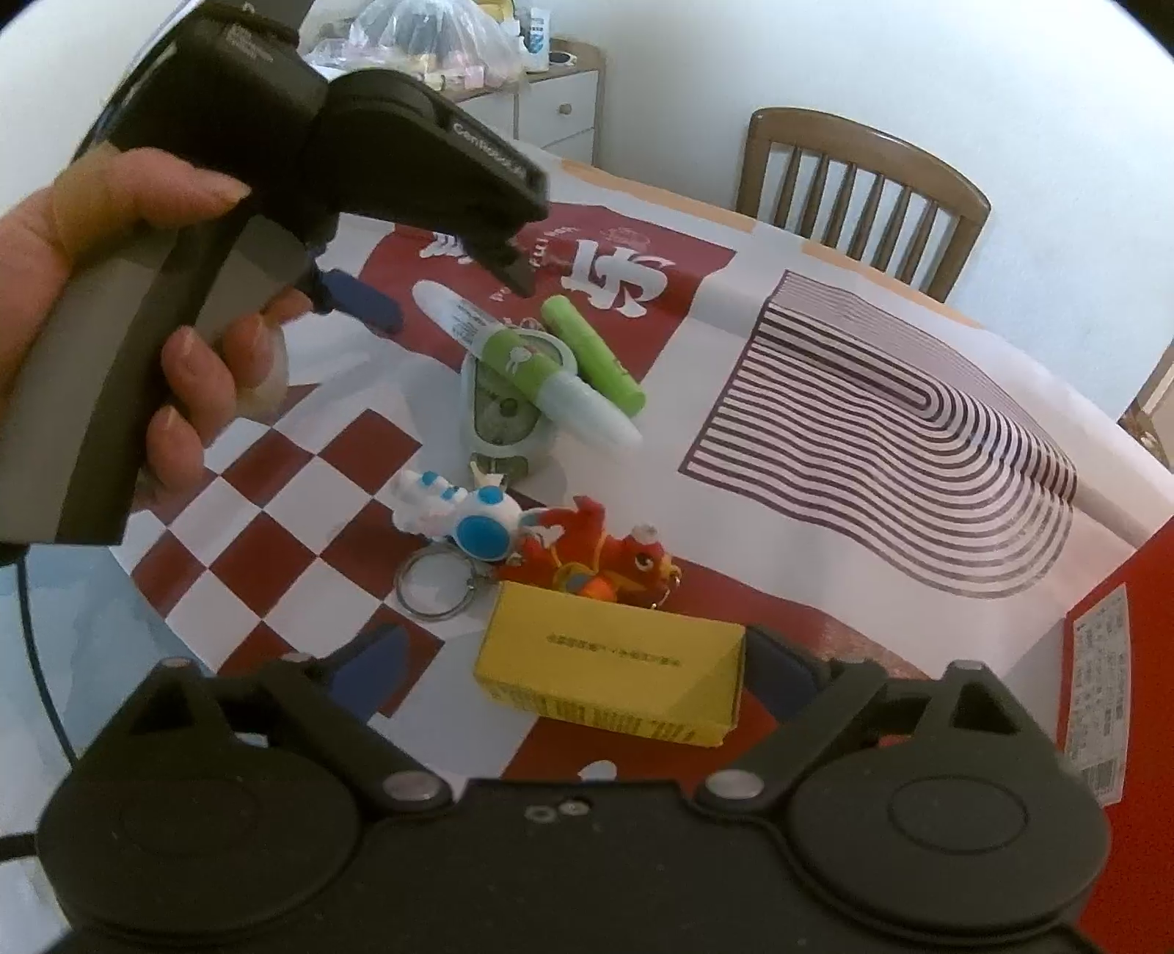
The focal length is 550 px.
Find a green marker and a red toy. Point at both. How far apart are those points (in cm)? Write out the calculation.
Green marker: pixel (601, 365), depth ≈ 24.2 cm
Red toy: pixel (564, 548), depth ≈ 17.4 cm
Difference in the image plane ≈ 7.8 cm
Depth difference = 24.2 − 17.4 = 6.8 cm
Straight-line distance = √(difference in the image plane² + depth difference²) = √(7.8² + 6.8²) = 10.3 cm
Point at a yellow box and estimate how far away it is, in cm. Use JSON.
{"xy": [654, 674], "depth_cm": 13.9}
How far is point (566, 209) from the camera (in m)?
0.365
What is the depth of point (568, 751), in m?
0.155
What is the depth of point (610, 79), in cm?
85.6
